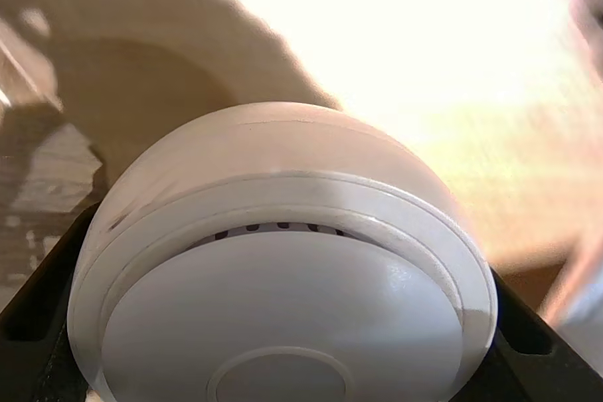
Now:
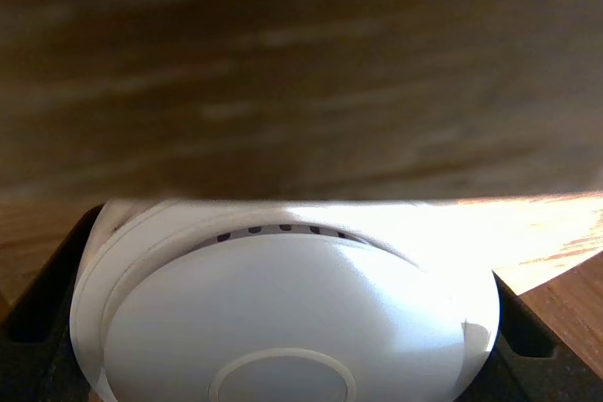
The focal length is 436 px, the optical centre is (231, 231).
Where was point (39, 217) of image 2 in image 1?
hidden
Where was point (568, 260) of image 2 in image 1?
hidden
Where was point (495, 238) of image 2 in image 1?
hidden
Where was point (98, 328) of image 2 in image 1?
moved
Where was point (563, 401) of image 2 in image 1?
on the gripper
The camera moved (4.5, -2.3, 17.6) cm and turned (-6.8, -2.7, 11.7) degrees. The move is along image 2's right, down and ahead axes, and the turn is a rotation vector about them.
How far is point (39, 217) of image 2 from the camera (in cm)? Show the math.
Same point in image 1: hidden, so can't triangulate
Estimated depth ≈ 13.3 cm
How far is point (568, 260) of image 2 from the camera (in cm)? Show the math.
Same point in image 1: hidden, so can't triangulate
Estimated depth ≈ 17.4 cm
